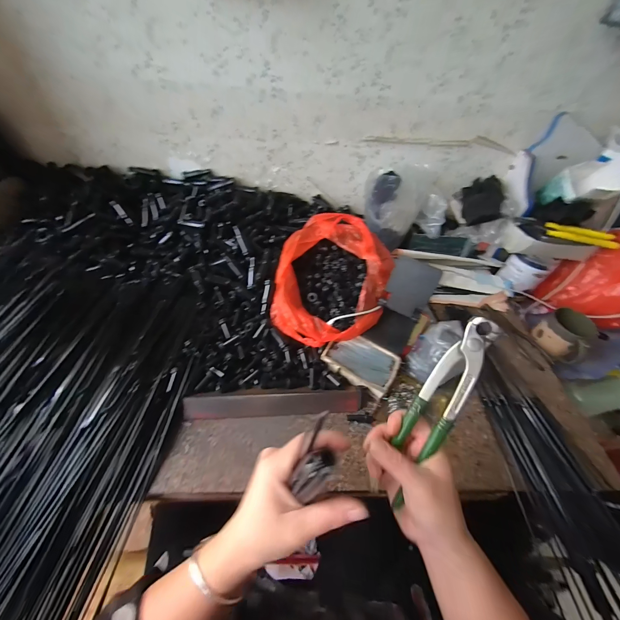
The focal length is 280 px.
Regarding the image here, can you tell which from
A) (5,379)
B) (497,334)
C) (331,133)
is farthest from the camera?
(331,133)

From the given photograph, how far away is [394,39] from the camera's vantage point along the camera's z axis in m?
0.519

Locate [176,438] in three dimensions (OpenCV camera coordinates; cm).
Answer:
(-20.6, 19.8, 42.9)

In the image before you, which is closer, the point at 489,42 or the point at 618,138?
the point at 489,42

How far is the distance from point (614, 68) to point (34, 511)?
121.2cm

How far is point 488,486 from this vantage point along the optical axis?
430mm

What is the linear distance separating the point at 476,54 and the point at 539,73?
0.137 metres

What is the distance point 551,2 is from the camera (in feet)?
1.602

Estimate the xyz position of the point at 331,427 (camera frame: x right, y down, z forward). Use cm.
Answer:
(3.6, 19.4, 45.9)

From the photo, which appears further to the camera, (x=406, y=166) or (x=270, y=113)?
(x=406, y=166)

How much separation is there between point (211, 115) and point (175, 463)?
69.0cm

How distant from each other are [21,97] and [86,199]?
0.228 metres

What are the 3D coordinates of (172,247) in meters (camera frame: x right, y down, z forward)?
(-0.320, -0.146, 0.647)

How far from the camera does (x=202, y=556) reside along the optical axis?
23.5cm

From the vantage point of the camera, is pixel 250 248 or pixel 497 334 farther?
pixel 250 248

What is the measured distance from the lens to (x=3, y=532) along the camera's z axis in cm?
32.5

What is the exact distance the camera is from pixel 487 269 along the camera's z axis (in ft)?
2.524

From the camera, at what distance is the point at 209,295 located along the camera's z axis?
53.9 cm

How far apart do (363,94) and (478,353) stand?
0.595 meters

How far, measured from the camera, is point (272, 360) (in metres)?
0.508

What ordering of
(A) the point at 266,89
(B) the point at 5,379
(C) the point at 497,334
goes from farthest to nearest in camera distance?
(A) the point at 266,89 > (B) the point at 5,379 > (C) the point at 497,334

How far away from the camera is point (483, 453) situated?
1.494 ft

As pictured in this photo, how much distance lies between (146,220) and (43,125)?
0.296m
